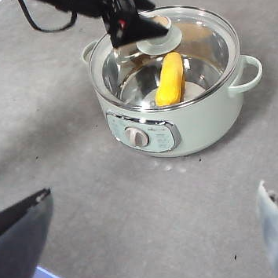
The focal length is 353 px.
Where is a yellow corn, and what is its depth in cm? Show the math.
Location: (171, 77)
Endpoints: (160, 77), (184, 83)
Apparent size = sqrt((184 - 160)^2 + (83 - 77)^2) = 25 px
Real size ≈ 4.4 cm
Distance from the camera = focal length * real size / apparent size = 353 * 4.4 / 25 = 62.1 cm
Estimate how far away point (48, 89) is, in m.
0.755
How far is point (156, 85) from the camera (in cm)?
66.7
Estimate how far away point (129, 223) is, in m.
0.541
